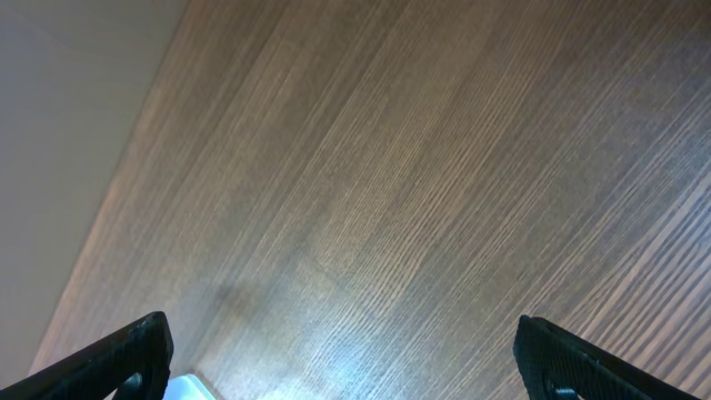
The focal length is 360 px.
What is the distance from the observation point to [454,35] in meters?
0.304

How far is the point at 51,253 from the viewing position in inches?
18.08

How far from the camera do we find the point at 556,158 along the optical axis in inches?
10.57

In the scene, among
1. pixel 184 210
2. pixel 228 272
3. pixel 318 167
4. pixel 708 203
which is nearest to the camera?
pixel 708 203

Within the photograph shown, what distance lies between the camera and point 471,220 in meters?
0.289

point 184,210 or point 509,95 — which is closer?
point 509,95

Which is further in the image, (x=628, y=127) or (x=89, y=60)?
(x=89, y=60)

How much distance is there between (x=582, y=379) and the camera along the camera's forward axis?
0.070 metres

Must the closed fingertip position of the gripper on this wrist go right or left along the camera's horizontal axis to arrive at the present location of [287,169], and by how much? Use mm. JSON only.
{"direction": "left", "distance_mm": 65}

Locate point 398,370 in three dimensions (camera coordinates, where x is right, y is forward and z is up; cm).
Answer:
(3.9, 30.5, -14.6)

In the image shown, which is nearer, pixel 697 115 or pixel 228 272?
pixel 697 115

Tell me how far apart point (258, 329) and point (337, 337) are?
8.8 cm

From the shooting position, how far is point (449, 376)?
28.9 cm

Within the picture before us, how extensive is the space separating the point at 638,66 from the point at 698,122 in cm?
5.3

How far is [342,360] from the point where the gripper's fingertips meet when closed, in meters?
0.256

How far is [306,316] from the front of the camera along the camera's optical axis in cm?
34.2

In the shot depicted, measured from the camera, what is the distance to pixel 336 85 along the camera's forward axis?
34.5cm

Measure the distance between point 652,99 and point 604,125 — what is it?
0.032 m

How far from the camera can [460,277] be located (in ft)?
0.952

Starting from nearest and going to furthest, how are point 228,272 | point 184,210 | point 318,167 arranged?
point 318,167
point 228,272
point 184,210

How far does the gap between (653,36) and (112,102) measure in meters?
0.525

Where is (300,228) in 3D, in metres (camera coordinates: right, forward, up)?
(-0.050, 0.351, -0.029)

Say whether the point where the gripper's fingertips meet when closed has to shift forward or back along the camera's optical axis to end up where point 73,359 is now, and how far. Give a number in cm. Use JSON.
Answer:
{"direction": "back", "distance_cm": 2.9}

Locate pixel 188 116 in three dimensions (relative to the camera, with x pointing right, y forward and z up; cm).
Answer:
(-19.1, 41.8, 9.6)

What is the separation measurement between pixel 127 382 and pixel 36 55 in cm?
41.7

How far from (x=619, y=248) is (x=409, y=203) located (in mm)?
153

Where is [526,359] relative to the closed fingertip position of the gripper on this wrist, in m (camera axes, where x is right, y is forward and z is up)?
(0.044, -0.004, -0.006)
